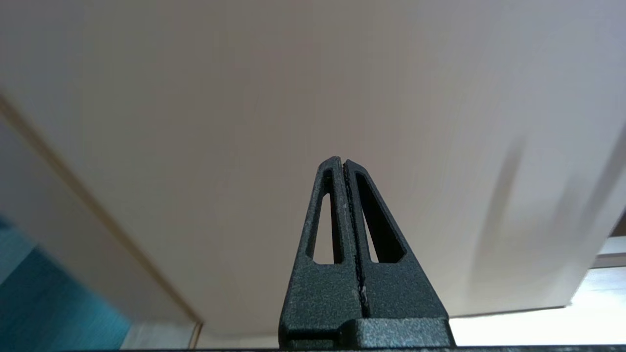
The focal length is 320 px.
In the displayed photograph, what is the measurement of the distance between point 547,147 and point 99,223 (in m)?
0.851

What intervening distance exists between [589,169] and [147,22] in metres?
0.706

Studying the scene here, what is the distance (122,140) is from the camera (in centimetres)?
50.3

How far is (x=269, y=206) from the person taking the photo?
1.931 feet

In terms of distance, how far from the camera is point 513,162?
1.700 ft

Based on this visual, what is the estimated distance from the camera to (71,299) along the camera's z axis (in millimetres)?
1173

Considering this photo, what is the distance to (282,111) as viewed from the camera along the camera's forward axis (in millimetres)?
465

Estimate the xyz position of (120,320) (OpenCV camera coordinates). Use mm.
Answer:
(-649, 467, 1069)

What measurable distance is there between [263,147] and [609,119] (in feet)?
1.715

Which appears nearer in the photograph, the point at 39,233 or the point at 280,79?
the point at 280,79

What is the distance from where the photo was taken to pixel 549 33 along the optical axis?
0.390 metres

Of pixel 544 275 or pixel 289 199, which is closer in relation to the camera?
pixel 289 199

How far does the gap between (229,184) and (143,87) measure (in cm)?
19.9

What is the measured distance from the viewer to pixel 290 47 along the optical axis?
40.8 cm

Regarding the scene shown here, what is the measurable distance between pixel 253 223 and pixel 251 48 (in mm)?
331

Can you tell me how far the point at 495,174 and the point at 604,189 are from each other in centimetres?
20.9

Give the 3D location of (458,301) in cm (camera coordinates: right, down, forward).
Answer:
(36.8, 30.0, 79.5)

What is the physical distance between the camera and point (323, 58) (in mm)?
416

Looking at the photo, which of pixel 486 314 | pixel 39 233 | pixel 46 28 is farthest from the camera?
pixel 486 314

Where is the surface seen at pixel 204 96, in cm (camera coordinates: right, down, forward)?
(-15.4, -12.2, 45.2)

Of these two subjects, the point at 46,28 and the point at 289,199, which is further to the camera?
the point at 289,199

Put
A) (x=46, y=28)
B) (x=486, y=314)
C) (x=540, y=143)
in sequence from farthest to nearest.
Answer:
(x=486, y=314) > (x=540, y=143) > (x=46, y=28)

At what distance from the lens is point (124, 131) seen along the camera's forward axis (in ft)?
1.614
